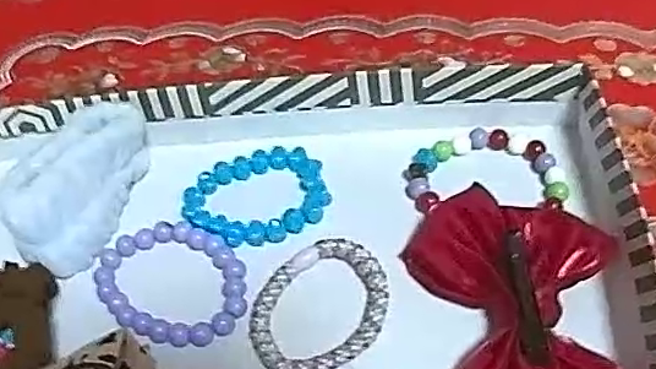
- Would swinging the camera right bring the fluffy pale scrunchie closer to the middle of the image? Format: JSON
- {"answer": "no"}
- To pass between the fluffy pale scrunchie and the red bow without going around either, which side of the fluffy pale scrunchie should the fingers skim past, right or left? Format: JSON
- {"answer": "right"}
